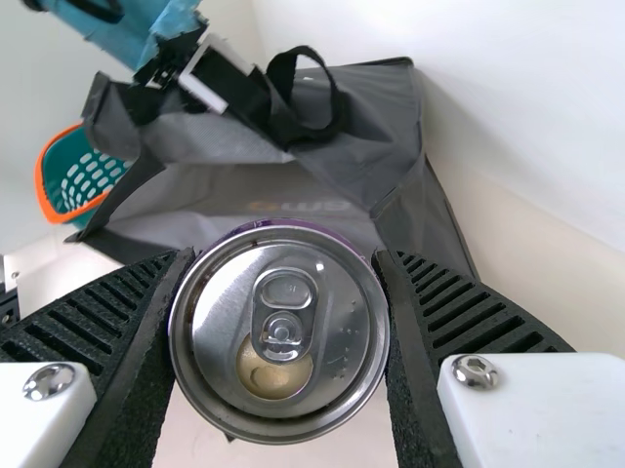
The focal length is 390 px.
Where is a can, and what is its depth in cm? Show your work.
Position in the image: (278, 321)
Edges: (279, 219), (279, 444)
Span in pixels = 444 - 219 = 225 px
Real span: about 5.4 cm
Distance = focal length * real span / span in pixels = 390 * 5.4 / 225 = 9.4 cm
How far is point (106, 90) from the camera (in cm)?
24.1
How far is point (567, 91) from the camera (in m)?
0.367
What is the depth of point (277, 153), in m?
0.304
